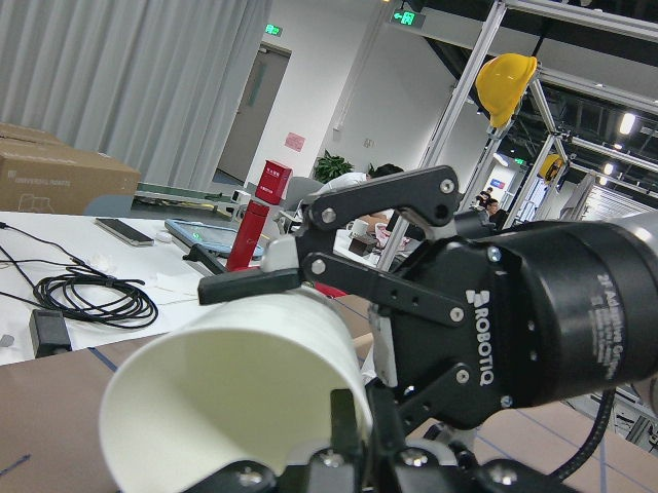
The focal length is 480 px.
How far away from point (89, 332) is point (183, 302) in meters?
0.27

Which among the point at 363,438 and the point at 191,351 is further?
the point at 191,351

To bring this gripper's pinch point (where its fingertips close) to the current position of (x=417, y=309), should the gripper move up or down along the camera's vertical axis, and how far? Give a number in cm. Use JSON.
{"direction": "up", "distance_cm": 3.4}

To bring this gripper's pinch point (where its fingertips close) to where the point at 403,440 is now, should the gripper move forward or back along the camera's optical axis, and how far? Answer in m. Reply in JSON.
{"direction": "back", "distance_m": 0.035}

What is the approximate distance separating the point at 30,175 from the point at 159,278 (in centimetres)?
192.1

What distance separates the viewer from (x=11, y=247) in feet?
3.35

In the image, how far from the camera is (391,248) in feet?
4.73

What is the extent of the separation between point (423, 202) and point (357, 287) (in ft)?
0.14

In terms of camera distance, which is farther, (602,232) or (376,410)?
(602,232)

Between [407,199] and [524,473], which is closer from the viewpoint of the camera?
[524,473]

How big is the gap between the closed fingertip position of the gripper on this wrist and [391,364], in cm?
3.2

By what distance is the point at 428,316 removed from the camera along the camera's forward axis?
0.18 metres

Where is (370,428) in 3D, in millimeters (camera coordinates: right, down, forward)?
(11, 53, 139)

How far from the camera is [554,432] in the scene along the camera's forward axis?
41.07 inches

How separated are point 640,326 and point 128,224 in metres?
1.44

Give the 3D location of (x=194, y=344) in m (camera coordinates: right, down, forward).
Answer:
(-0.051, 0.036, 0.177)

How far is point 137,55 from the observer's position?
365.3 centimetres

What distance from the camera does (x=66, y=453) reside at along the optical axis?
1.620 ft

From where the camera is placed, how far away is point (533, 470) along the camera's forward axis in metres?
0.11

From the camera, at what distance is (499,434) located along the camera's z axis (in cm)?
92.6

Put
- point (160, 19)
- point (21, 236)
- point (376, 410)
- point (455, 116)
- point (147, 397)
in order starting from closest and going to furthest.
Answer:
point (376, 410) → point (147, 397) → point (21, 236) → point (455, 116) → point (160, 19)

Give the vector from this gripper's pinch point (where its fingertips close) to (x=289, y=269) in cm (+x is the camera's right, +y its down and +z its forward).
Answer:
(-2.8, -5.0, 1.7)

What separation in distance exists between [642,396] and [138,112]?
418.9 centimetres

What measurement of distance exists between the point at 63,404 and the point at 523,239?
564 millimetres

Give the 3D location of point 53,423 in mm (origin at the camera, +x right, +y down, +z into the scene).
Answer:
(-306, 193, 523)

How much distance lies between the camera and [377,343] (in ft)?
0.64

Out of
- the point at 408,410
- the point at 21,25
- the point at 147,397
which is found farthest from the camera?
the point at 21,25
